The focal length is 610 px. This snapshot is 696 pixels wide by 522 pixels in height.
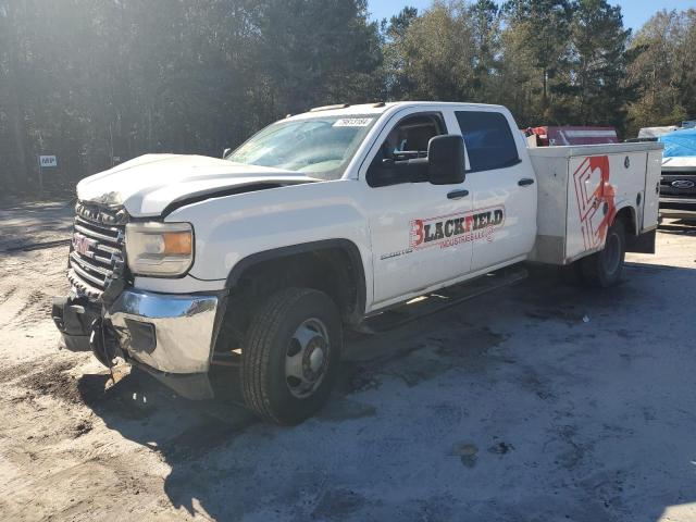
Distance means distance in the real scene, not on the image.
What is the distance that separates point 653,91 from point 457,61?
1942 cm

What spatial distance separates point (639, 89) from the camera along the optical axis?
51.5 metres

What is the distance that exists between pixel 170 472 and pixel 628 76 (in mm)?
59210

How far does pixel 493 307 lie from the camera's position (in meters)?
6.60

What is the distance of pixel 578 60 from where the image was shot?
172ft

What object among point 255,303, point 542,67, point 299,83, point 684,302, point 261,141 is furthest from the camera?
point 542,67

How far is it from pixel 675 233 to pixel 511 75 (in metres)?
42.2

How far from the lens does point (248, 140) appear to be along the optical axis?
18.1 feet

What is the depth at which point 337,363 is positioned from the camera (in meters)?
4.12

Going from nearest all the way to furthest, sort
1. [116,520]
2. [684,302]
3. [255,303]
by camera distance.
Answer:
[116,520] → [255,303] → [684,302]

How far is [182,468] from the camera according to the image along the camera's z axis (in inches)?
135

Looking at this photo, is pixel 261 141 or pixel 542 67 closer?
pixel 261 141

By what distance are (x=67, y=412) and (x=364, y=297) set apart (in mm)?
2133

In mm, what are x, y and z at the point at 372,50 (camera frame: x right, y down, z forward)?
(1464, -12587, 36750)

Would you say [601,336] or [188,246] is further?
[601,336]

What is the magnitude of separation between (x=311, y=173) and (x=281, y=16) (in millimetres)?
30813

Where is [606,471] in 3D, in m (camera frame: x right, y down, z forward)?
(1.41, 1.15, 3.35)

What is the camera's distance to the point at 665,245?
1027 centimetres

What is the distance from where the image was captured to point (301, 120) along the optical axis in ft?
17.3

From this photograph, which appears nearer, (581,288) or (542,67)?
(581,288)

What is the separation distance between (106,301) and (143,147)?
28927 mm

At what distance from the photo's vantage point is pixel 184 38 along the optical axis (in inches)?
1136

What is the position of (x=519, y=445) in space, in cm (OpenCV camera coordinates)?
(101, 109, 363)
